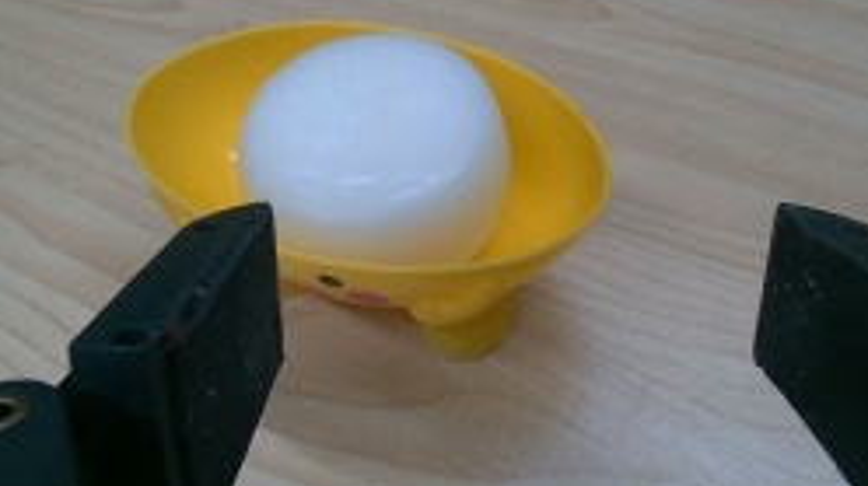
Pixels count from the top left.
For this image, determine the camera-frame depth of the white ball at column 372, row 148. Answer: ~17.2 centimeters
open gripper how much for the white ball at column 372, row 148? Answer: ~6.4 centimeters
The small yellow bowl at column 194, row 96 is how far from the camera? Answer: ~21.3 centimeters
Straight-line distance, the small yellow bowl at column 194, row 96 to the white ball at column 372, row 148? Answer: ~7.1 centimeters
